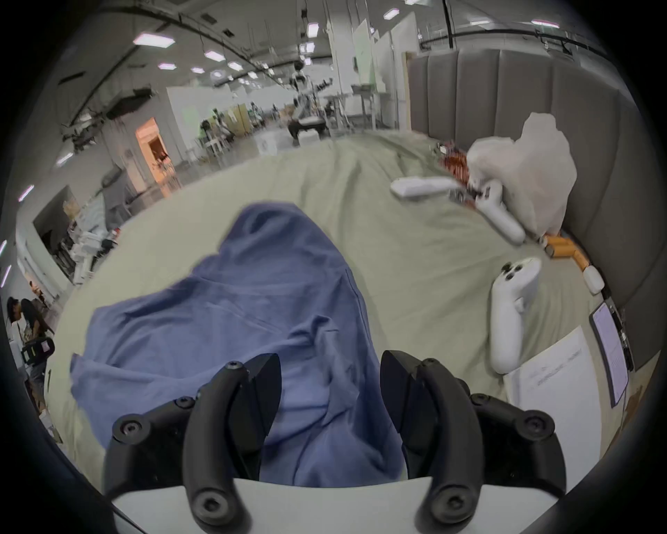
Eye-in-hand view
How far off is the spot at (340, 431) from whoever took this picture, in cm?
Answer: 12.6 cm.
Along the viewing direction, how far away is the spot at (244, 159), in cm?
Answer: 311.6 cm.
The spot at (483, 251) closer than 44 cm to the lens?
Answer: Yes.
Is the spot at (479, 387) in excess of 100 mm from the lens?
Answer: Yes.
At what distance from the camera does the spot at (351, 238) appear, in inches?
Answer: 10.9 in.
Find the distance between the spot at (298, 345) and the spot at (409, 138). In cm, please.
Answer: 73.1 cm.
